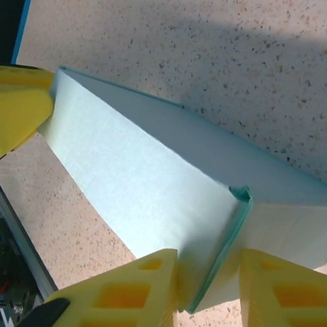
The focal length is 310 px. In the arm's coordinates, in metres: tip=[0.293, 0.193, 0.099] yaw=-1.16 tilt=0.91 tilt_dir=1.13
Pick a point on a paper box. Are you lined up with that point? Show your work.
Paper box: at (135, 171)
Spot straight below the gripper: (211, 265)
Offset right in the image ≈ -0.029 m
Offset up in the image ≈ 0.030 m
Image right, in the arm's axes = (cos(yaw), sin(yaw)) = (cos(-1.16), sin(-1.16)) = (0.399, -0.917)
Image up, in the arm's axes = (-sin(yaw), cos(yaw)) = (0.917, 0.399)
Move = offset right · image right + offset up · image up = -0.029 · (0.399, -0.917) + 0.030 · (0.917, 0.399) = (0.016, 0.039) m
Target = tip + move = (0.293, 0.193) + (0.016, 0.039) = (0.309, 0.232) m
Length of the move = √(0.016² + 0.039²) = 0.042 m
Lined up (within 0.02 m)? 0.042 ≥ 0.02, so no
